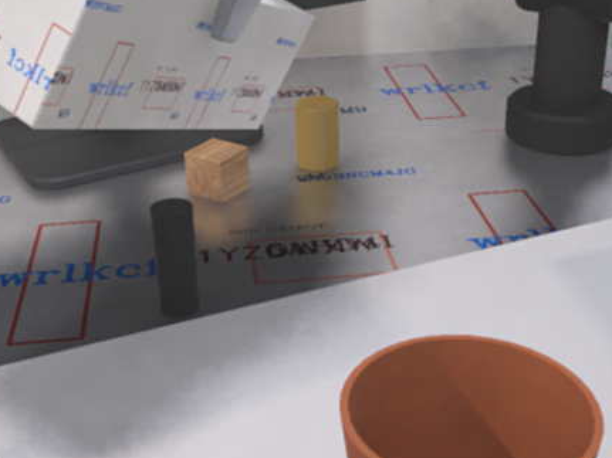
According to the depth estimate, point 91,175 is 79 centimeters from the camera.
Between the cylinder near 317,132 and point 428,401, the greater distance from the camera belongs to the cylinder near 317,132.
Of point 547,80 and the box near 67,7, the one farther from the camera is point 547,80.
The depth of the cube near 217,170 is 74 centimeters.
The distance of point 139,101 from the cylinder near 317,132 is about 44 centimeters.
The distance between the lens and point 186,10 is 35 centimeters.
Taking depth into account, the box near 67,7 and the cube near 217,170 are 44 centimeters apart.
